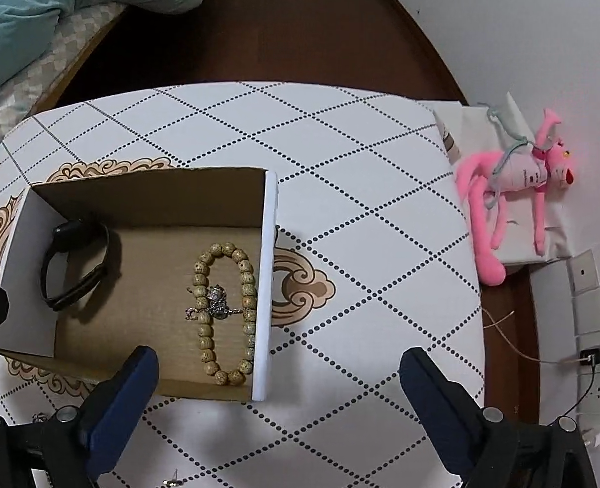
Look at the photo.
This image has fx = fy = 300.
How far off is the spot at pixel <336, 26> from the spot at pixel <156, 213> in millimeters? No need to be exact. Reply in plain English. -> I'd say 1396 mm.
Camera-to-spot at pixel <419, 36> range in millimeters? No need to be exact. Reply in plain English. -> 1116 mm from the camera.
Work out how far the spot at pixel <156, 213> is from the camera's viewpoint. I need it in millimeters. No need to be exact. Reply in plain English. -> Estimated at 199 mm.
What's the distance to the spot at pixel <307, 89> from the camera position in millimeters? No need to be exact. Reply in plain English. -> Its depth is about 293 mm.
